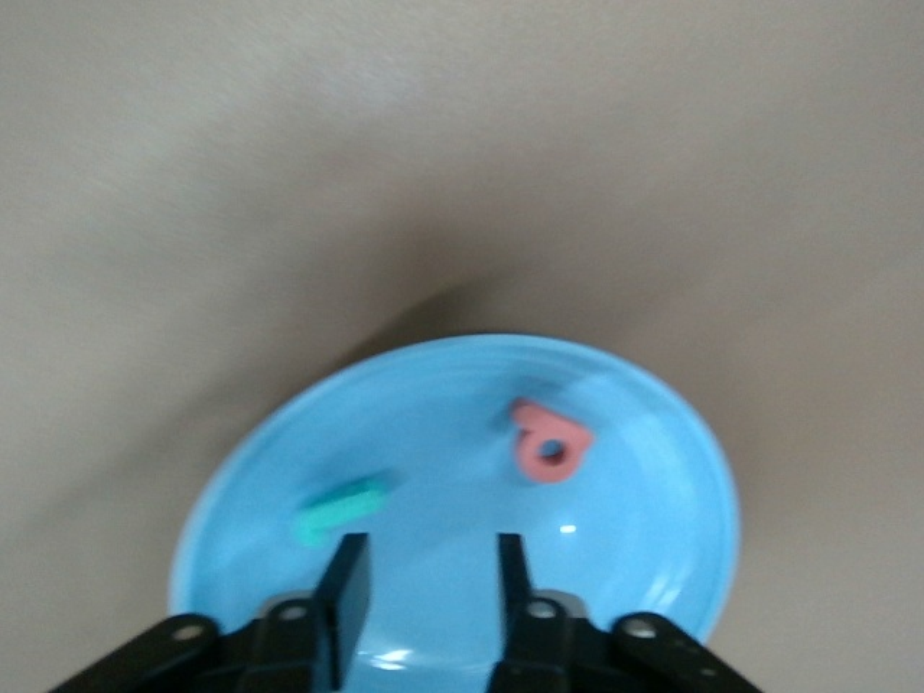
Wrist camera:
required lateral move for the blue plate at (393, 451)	Left.
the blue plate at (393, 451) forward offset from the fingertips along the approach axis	30 mm.
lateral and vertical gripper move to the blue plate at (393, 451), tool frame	15 mm to the left / 26 mm up.
